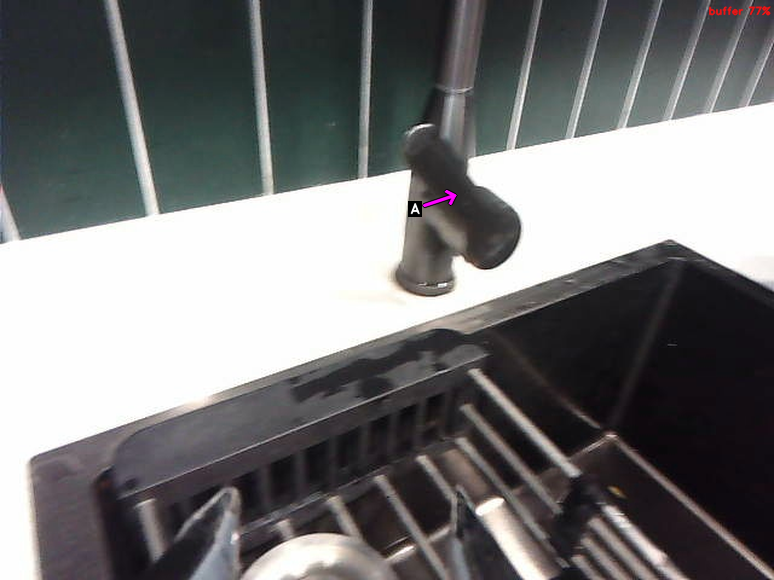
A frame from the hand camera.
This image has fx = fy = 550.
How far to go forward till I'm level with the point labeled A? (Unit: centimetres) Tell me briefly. Approx. 22 cm.
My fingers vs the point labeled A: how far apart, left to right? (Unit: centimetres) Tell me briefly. 4 cm to the right, roughly.
